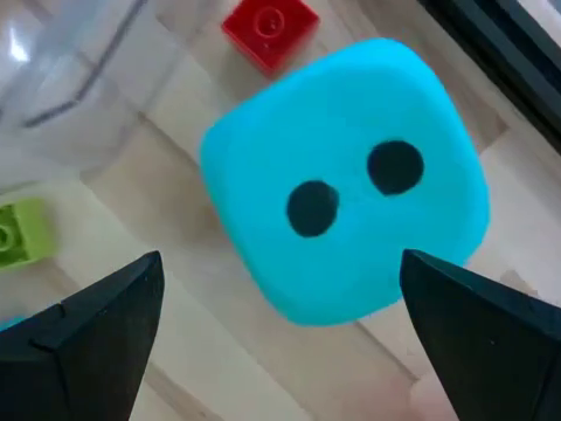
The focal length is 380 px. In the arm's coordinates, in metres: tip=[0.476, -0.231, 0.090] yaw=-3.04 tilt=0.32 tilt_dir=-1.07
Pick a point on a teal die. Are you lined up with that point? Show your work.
Teal die: pixel (351, 176)
Spot straight below the gripper: (293, 265)
Gap right in the image ≈ 0.017 m
Gap up in the image ≈ 0.028 m
Image right, in the arm's axes = (cos(yaw), sin(yaw)) = (cos(-3.04), sin(-3.04)) = (-0.995, -0.101)
Image up, in the arm's axes = (-sin(yaw), cos(yaw)) = (0.101, -0.995)
Move = gap right * image right + gap up * image up = 0.017 * (-0.995, -0.101) + 0.028 * (0.101, -0.995) = (-0.014, -0.030) m
Goal = tip + move = (0.476, -0.231) + (-0.014, -0.030) = (0.462, -0.261) m
Distance to move = sqrt((-0.014)^2 + (-0.030)^2) = 0.033 m
Lined up (within 0.02 m)? 0.033 >= 0.02, so no
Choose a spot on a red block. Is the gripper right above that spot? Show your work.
Red block: pixel (270, 27)
Spot straight below the gripper: (293, 265)
Gap right in the image ≈ -0.013 m
Gap up in the image ≈ 0.096 m
Image right, in the arm's axes = (cos(yaw), sin(yaw)) = (cos(-3.04), sin(-3.04)) = (-0.995, -0.101)
Image up, in the arm's axes = (-sin(yaw), cos(yaw)) = (0.101, -0.995)
Move = gap right * image right + gap up * image up = -0.013 * (-0.995, -0.101) + 0.096 * (0.101, -0.995) = (0.023, -0.094) m
Goal = tip + move = (0.476, -0.231) + (0.023, -0.094) = (0.499, -0.325) m
Distance to move = sqrt(0.023^2 + (-0.094)^2) = 0.097 m
Lined up (within 0.02 m)? 0.097 >= 0.02, so no
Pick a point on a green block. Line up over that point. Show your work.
Green block: pixel (5, 232)
Spot straight below the gripper: (293, 265)
Gap right in the image ≈ -0.148 m
Gap up in the image ≈ 0.001 m
Image right, in the arm's axes = (cos(yaw), sin(yaw)) = (cos(-3.04), sin(-3.04)) = (-0.995, -0.101)
Image up, in the arm's axes = (-sin(yaw), cos(yaw)) = (0.101, -0.995)
Move = gap right * image right + gap up * image up = -0.148 * (-0.995, -0.101) + 0.001 * (0.101, -0.995) = (0.147, 0.014) m
Goal = tip + move = (0.476, -0.231) + (0.147, 0.014) = (0.623, -0.217) m
Distance to move = sqrt(0.147^2 + 0.014^2) = 0.148 m
Already lined up (within 0.02 m)? 0.148 >= 0.02, so no
